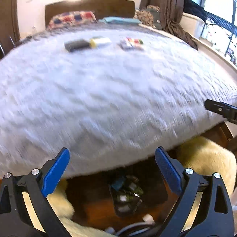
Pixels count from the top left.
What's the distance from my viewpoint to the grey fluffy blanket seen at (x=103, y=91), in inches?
about 7 inches
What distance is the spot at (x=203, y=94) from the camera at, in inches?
about 9 inches
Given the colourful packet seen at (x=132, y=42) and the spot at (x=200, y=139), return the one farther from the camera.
the spot at (x=200, y=139)
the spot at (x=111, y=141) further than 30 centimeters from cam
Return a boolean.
false
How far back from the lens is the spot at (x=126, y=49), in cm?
about 31 centimeters
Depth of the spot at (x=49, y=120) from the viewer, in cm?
about 14 centimeters
